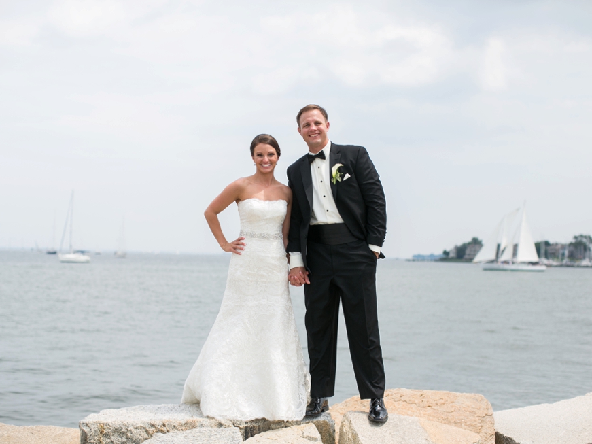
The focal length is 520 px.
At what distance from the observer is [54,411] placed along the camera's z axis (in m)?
8.70

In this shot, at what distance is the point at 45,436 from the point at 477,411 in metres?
4.21

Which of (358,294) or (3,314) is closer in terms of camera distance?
(358,294)

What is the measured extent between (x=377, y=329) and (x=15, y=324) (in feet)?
62.4

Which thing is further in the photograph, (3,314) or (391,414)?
(3,314)

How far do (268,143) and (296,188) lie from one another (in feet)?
1.54

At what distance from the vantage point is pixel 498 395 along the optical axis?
414 inches

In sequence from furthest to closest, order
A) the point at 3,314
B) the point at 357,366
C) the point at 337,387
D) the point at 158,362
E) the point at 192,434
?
the point at 3,314 > the point at 158,362 > the point at 337,387 > the point at 357,366 > the point at 192,434

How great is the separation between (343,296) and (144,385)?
7624 millimetres

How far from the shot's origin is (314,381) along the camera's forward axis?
4420mm

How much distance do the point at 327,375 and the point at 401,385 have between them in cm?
744

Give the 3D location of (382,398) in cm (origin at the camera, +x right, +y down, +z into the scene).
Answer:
(70, 144, 422)

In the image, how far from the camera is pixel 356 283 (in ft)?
13.8

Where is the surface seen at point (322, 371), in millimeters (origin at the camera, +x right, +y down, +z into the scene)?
(225, 1263, 4381)

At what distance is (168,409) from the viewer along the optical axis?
169 inches

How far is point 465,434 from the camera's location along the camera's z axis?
4324 mm

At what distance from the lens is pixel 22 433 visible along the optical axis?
205 inches

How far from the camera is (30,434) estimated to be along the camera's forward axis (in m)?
5.19

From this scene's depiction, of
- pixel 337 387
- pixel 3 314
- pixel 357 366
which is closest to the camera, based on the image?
pixel 357 366

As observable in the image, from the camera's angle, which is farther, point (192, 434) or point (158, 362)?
point (158, 362)

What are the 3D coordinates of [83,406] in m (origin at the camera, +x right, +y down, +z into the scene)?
(-3.67, 3.20, 9.02)

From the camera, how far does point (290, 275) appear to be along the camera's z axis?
444 cm

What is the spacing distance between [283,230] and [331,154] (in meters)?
0.79
